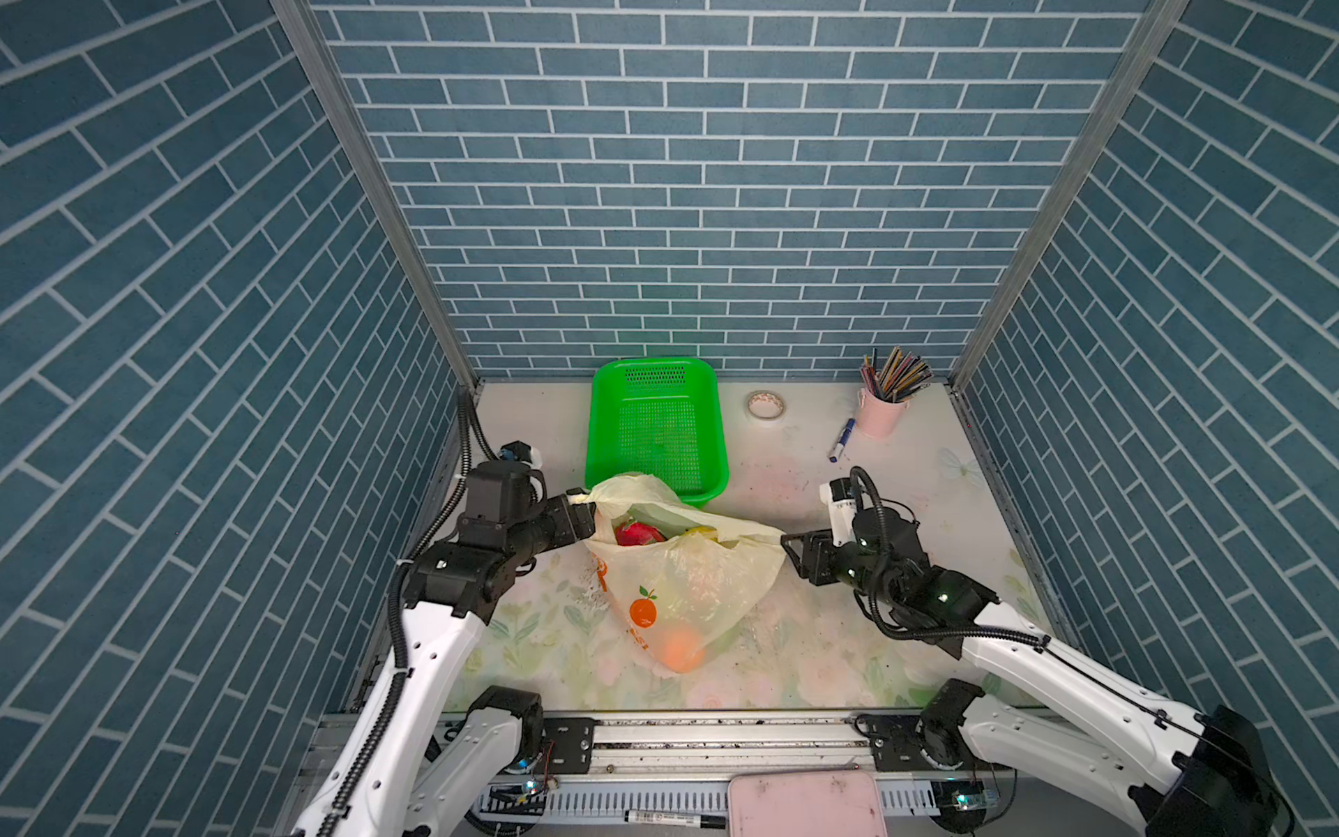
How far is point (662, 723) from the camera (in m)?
0.784
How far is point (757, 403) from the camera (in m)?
1.189
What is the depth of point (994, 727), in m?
0.609
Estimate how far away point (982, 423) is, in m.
1.197
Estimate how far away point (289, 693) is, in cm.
71.1
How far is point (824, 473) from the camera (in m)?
1.080
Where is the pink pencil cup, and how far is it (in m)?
(875, 418), 1.099 m
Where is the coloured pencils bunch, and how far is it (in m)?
(901, 374), 1.064 m
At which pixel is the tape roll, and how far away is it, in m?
(765, 406), 1.181 m
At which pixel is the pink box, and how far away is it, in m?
(751, 796), 0.692 m
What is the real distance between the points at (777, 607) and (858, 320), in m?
0.642
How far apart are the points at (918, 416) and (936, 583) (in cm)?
66.0
